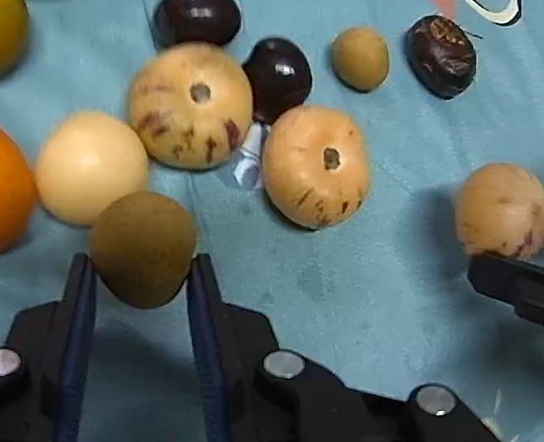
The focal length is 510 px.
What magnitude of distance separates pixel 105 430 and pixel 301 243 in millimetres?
100

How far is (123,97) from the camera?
184 millimetres

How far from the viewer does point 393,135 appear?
9.04 inches

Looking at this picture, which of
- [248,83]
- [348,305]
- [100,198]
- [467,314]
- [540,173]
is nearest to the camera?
[100,198]

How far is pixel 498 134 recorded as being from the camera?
10.17 inches

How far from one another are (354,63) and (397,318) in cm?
10.9

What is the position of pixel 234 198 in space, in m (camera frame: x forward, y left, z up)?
(0.192, 0.014, 0.008)

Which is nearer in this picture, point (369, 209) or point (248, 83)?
point (248, 83)

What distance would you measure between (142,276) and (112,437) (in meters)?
0.077

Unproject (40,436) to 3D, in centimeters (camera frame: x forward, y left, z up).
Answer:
(6.6, 3.2, -3.4)

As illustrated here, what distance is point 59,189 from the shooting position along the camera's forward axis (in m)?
0.145

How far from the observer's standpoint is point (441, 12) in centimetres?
26.5

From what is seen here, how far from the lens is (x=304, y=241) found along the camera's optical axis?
199 millimetres

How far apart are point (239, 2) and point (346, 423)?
0.192m

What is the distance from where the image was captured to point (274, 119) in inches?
7.75

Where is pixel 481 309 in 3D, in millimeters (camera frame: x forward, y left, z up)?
(226, -101, -44)

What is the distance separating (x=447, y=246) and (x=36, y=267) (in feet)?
0.573

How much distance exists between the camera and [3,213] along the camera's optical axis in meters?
0.136

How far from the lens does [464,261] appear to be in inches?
9.00

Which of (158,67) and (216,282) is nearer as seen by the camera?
(216,282)

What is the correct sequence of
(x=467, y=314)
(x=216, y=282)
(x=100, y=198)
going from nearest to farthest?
1. (x=216, y=282)
2. (x=100, y=198)
3. (x=467, y=314)

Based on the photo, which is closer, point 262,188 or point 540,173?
point 262,188

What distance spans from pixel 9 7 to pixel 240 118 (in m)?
0.092
